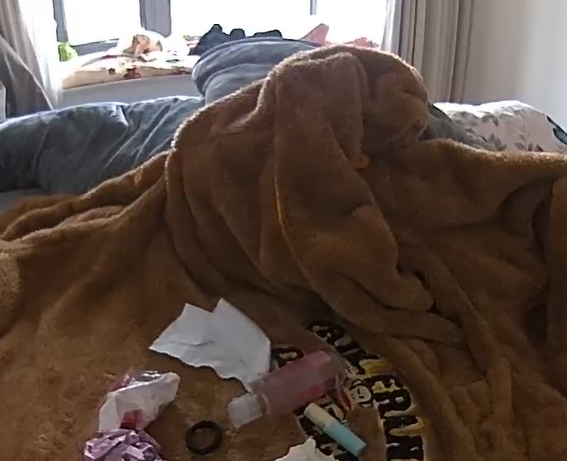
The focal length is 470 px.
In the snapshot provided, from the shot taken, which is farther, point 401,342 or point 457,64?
point 457,64

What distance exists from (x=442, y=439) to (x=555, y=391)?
14.5 centimetres

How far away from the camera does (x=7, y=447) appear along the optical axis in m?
0.330

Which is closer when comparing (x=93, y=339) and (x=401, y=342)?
(x=401, y=342)

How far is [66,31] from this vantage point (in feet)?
8.917

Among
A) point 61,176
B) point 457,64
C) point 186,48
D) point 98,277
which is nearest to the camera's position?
point 98,277

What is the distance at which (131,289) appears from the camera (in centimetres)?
54.7

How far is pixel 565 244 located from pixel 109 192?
635 mm

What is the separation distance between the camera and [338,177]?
44.9 cm

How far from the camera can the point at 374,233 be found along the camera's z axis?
1.381 feet

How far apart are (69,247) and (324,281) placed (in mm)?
367

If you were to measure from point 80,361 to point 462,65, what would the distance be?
1.395 m

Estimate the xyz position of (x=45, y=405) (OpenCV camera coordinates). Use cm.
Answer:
(-22.8, 15.9, 38.0)

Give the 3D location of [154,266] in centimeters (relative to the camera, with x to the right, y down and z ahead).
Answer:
(-16.3, 4.3, 57.4)

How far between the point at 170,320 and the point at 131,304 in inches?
2.32

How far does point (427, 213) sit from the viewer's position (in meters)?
0.459

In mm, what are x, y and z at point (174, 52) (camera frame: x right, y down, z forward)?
(-609, -1098, 2610)

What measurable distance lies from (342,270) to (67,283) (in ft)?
1.177

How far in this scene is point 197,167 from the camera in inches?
21.68

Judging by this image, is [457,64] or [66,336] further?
[457,64]

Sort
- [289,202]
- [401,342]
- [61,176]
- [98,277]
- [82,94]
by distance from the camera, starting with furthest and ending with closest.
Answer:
[82,94] → [61,176] → [98,277] → [289,202] → [401,342]

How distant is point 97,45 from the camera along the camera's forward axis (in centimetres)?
283.6

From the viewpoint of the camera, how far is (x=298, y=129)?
1.532ft
